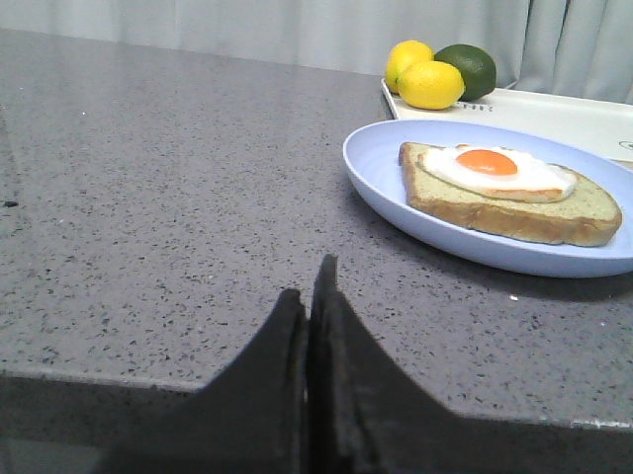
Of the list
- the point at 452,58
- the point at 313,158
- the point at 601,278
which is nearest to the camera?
the point at 601,278

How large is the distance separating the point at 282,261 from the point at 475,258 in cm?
10.7

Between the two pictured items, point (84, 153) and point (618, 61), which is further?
point (618, 61)

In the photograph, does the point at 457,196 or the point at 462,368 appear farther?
the point at 457,196

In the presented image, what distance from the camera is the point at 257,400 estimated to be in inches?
2.74

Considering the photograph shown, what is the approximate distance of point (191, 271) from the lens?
0.249 meters

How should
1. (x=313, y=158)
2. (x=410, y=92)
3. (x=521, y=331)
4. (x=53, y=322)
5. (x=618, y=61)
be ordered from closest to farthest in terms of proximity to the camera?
(x=53, y=322), (x=521, y=331), (x=313, y=158), (x=410, y=92), (x=618, y=61)

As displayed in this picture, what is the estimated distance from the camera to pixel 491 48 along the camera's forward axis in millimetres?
745

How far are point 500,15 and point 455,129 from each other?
383 millimetres

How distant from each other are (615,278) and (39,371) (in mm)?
301

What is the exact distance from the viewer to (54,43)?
2.243ft

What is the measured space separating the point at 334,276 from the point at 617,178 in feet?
1.124

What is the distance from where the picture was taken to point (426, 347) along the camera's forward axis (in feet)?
0.715

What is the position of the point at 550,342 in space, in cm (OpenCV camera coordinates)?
(11.0, 6.0, 23.1)

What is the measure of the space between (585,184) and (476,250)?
0.150 meters

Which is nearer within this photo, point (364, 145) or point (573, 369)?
point (573, 369)

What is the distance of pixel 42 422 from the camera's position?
0.618 ft

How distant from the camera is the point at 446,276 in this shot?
0.891 feet

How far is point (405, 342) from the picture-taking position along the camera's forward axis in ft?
0.718

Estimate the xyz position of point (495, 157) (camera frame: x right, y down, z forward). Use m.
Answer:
(0.125, -0.040, 0.342)

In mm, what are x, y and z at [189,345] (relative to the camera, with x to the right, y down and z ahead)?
(-53, 54, 203)

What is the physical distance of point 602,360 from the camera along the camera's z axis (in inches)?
8.78

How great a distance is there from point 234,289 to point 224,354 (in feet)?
0.144
